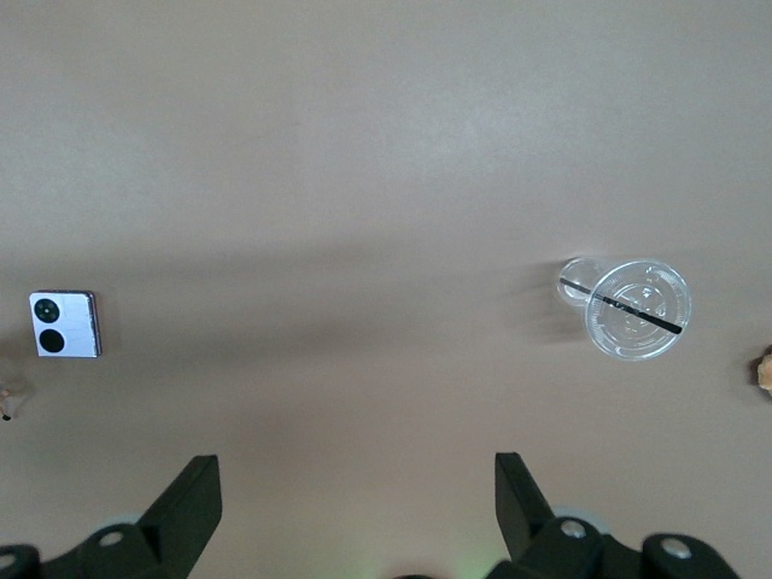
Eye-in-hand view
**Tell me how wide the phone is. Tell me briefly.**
Edge to edge, the phone spans 7.9 centimetres.

